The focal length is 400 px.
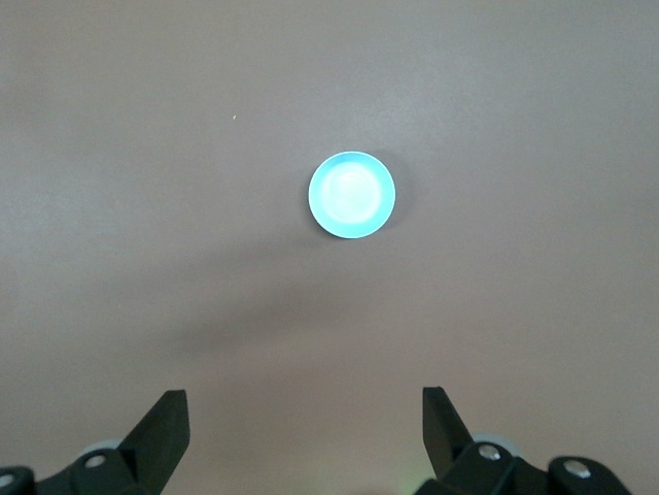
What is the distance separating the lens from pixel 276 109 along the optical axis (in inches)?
22.69

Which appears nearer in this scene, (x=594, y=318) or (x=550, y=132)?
(x=550, y=132)

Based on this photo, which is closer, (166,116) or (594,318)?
(166,116)

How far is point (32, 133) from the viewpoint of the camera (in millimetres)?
585

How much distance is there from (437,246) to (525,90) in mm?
257

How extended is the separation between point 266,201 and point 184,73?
21.4 centimetres

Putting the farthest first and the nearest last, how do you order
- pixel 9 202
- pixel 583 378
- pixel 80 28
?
pixel 583 378 > pixel 9 202 > pixel 80 28

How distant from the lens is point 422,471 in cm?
68.8

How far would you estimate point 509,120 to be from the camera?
576 millimetres

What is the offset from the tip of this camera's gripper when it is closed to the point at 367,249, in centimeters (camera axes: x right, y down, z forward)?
(6.5, -6.0, 45.1)

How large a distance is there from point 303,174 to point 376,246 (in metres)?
0.156

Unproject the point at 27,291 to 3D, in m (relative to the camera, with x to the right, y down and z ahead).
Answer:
(-0.488, 0.067, 0.631)

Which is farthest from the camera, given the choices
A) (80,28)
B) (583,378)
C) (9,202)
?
(583,378)

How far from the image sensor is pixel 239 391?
0.662 m

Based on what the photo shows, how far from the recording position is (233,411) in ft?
2.195

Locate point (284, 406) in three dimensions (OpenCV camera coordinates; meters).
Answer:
(-0.080, 0.264, 0.667)

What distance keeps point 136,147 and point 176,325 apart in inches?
11.04

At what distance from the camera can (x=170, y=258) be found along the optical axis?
0.619 metres

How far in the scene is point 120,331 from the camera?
0.644 m

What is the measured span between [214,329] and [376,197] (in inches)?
13.04

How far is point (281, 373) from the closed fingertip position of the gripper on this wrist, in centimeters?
51.7

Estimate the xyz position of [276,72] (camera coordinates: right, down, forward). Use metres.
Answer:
(-0.079, -0.252, 0.567)

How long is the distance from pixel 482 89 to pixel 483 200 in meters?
0.160

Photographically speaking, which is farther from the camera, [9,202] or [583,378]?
[583,378]

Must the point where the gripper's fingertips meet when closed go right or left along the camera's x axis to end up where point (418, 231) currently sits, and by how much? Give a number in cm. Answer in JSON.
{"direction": "right", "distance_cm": 14.3}

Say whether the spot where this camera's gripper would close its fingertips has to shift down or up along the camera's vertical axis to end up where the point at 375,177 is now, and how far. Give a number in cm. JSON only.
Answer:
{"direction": "up", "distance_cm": 16.4}

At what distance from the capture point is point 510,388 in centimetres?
65.7
